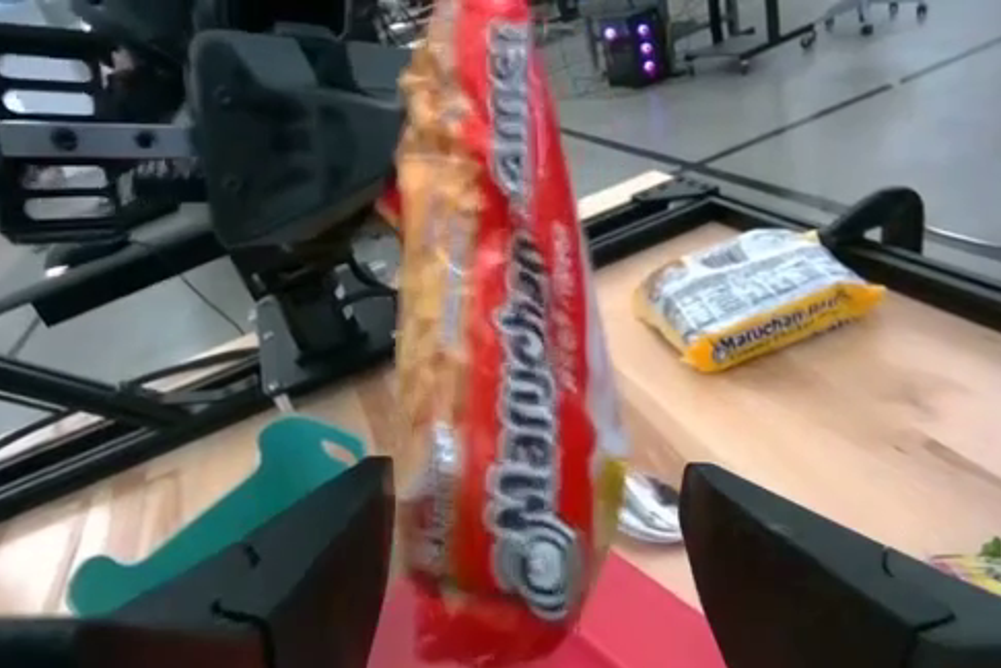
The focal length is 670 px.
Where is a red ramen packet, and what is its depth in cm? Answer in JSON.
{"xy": [511, 436], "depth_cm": 10.0}
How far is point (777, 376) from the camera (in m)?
0.41
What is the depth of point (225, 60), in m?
0.19
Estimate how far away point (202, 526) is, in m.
0.39
